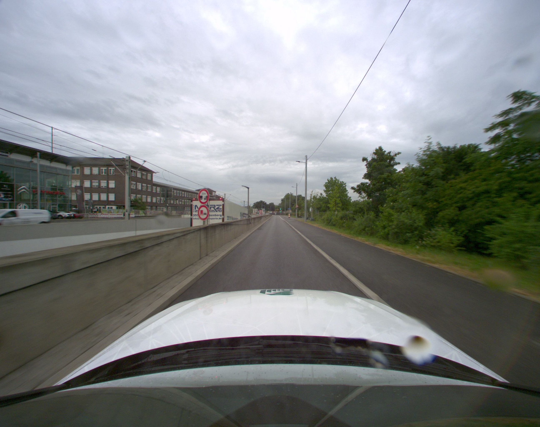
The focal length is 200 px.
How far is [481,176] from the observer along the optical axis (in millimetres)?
8754

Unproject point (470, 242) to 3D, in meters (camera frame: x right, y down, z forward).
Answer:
(8.13, 1.24, 8.33)

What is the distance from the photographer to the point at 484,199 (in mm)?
7798

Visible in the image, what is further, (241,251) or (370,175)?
(370,175)

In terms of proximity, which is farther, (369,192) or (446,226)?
(369,192)

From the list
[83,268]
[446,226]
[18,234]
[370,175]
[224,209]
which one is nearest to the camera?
[83,268]

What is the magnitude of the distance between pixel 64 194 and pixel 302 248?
55350 millimetres

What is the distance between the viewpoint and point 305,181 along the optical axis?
1326 inches

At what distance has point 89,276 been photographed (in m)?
2.54

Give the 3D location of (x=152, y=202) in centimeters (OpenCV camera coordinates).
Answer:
(-4455, -362, 7417)

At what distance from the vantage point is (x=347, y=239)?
36.3ft

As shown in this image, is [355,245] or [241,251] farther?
[355,245]

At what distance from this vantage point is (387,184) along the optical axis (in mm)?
18202

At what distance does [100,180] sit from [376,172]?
7403 cm

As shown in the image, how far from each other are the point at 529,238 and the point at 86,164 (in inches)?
3294

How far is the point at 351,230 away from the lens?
1621 cm

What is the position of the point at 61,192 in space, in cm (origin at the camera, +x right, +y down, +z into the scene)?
(-4290, -390, 4090)

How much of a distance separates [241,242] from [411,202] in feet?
29.2

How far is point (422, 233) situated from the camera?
940cm

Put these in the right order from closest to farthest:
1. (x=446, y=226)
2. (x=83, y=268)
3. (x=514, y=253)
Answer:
(x=83, y=268)
(x=514, y=253)
(x=446, y=226)

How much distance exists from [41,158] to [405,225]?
5701 centimetres

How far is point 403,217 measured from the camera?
403 inches

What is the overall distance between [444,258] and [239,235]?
385 inches
